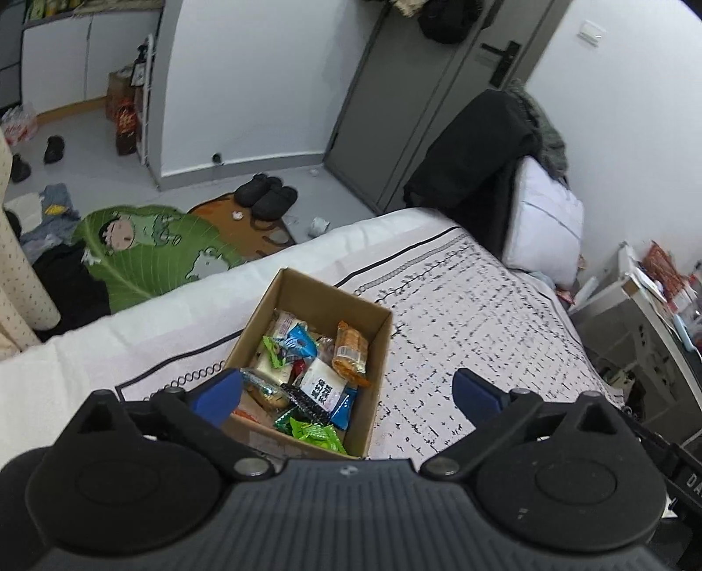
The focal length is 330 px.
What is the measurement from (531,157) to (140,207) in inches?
52.41

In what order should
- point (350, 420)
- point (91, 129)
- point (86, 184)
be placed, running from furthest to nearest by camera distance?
point (91, 129) > point (86, 184) > point (350, 420)

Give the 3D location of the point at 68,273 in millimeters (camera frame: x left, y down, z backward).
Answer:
(814, -57, -684)

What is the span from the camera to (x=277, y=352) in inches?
13.85

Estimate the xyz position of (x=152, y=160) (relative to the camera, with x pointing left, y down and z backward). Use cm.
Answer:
(85.7, -57.9, -115.0)

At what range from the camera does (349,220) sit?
4.762 ft

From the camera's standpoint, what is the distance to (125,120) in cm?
108.8

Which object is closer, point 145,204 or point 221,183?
point 145,204

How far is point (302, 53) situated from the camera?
109.2cm

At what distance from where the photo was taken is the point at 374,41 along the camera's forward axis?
3.958 feet

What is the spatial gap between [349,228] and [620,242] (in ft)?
3.036

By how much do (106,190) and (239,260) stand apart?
73.1cm

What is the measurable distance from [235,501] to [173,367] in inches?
14.14

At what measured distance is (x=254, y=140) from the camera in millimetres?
1323

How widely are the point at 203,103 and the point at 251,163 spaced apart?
409mm

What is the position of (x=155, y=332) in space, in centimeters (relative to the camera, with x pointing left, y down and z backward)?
(24.7, 5.0, -36.4)

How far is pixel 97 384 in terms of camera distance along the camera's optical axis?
0.949ft

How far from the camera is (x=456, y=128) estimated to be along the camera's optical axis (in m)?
0.693

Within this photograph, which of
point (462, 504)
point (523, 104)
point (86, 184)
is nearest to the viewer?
point (462, 504)

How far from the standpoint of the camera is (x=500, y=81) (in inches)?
35.95

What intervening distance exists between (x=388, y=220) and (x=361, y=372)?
16.49 inches

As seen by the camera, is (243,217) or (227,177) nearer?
(243,217)

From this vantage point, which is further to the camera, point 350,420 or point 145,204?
point 145,204
